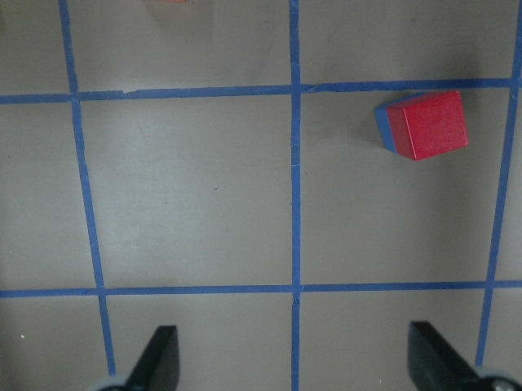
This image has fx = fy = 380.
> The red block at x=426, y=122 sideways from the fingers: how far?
13.4 cm right
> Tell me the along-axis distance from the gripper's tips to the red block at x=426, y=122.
~19.0 cm
